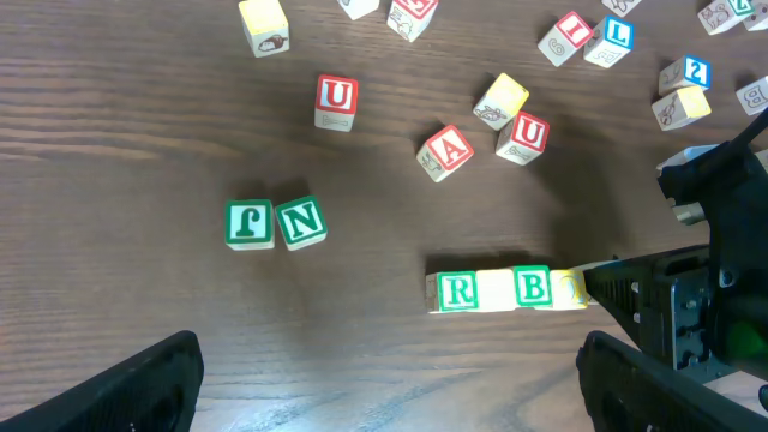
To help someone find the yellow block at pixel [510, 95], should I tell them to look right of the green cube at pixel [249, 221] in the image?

yes

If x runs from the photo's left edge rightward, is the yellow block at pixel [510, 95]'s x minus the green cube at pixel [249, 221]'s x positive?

yes

